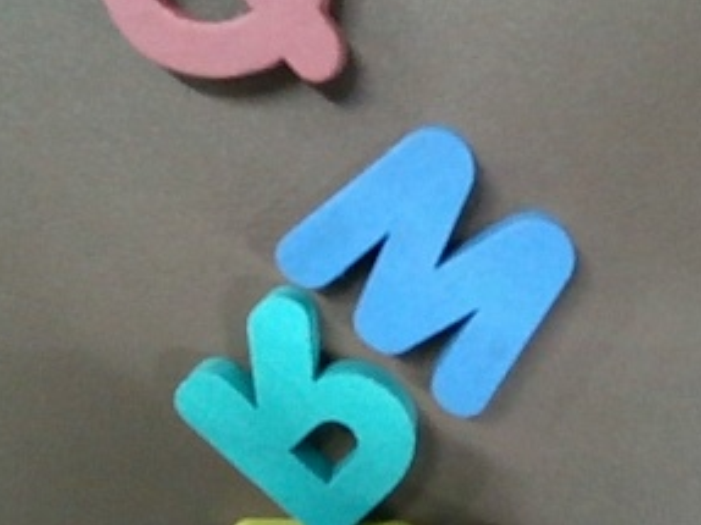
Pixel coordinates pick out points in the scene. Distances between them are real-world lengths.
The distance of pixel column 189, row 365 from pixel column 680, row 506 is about 81 mm.
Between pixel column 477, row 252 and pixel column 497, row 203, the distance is 10 mm.
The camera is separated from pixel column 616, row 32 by 134 mm.
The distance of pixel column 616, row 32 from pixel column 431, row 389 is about 58 mm.
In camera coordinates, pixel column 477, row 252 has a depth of 135 mm.
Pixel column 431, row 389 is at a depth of 140 mm.
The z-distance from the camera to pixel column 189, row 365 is 150 mm.
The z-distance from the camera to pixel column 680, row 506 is 148 mm.
